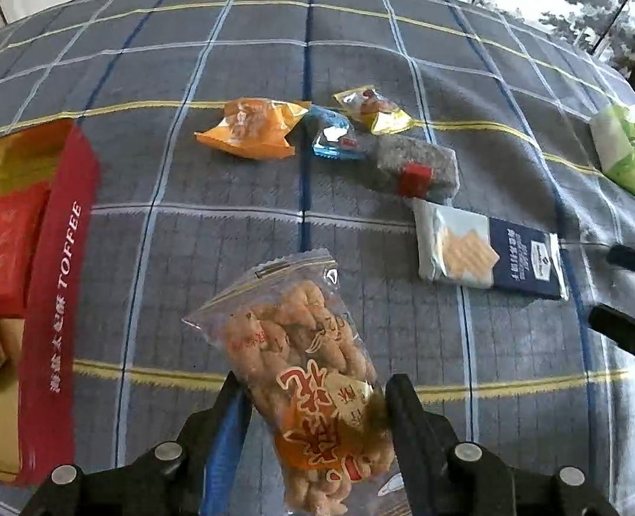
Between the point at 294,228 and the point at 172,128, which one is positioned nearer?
the point at 294,228

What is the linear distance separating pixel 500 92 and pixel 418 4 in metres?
0.221

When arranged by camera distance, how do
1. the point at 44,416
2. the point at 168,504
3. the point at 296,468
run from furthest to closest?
1. the point at 44,416
2. the point at 296,468
3. the point at 168,504

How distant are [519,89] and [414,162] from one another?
9.62 inches

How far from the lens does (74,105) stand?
0.274 m

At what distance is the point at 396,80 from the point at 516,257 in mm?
197

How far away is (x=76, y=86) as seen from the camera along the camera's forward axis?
28.7 centimetres

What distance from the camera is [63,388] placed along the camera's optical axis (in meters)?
0.160

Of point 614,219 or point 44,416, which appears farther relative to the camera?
point 614,219

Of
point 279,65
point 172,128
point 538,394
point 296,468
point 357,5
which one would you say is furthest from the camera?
point 357,5

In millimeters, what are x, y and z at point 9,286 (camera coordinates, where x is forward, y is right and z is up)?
(177, -204, -13)

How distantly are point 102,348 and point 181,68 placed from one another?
0.860ft

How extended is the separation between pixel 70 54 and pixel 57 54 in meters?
0.030

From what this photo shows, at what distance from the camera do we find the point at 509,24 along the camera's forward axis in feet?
1.476

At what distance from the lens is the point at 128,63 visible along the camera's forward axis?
0.305m

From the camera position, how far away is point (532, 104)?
33.6 centimetres

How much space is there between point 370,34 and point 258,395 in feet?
1.282

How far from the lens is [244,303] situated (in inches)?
5.08

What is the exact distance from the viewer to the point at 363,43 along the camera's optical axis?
33.3cm

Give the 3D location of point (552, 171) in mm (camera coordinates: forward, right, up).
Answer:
(285, 218, 85)

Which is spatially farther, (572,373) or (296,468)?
(572,373)

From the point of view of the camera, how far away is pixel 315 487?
0.098 meters

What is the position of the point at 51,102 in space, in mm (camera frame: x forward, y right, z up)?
(277, -271, 167)
